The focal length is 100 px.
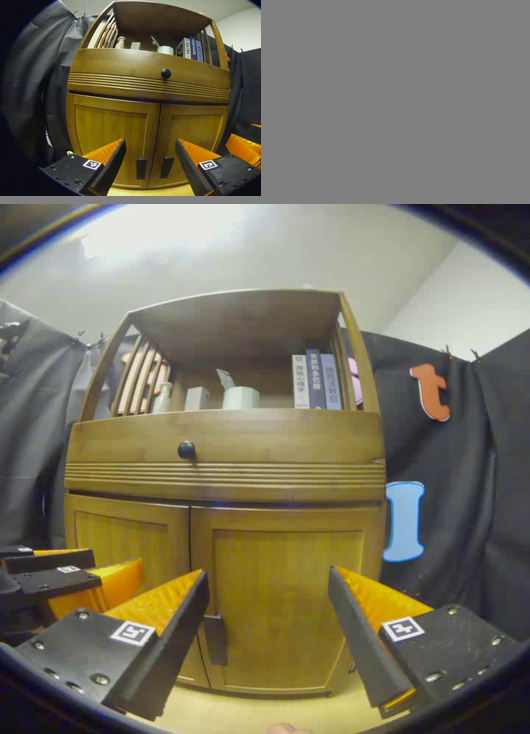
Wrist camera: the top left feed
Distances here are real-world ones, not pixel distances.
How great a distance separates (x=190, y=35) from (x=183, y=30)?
71 millimetres

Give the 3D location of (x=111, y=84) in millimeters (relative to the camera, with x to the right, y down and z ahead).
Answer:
(-48, -37, 241)

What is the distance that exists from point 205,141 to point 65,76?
0.79 meters

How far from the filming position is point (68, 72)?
1.801 ft

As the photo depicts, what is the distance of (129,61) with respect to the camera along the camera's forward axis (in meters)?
0.24

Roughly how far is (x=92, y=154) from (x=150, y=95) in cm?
18.6

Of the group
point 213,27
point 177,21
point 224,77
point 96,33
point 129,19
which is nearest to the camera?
point 224,77

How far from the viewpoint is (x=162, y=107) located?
0.787 feet

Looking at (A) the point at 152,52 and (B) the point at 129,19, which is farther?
(B) the point at 129,19

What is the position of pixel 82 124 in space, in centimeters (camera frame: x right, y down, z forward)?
(-13.4, 8.1, 25.1)

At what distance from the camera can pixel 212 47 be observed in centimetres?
54.8

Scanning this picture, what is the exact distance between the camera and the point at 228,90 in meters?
0.22

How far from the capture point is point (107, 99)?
0.788 feet

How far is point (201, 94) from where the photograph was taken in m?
0.23

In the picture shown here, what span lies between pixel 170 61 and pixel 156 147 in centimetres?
27.5

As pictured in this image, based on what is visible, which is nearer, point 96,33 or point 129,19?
point 129,19

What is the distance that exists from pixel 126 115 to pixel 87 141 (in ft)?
0.50

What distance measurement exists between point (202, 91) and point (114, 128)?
0.853ft

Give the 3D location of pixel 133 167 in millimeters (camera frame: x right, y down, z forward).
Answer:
(-8, 253, 260)

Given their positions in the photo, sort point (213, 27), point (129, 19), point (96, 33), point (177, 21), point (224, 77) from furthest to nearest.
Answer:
point (96, 33) > point (129, 19) > point (177, 21) > point (213, 27) > point (224, 77)

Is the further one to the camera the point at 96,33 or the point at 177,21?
the point at 96,33

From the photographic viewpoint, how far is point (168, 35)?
1.831 ft

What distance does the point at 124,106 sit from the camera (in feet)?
0.79
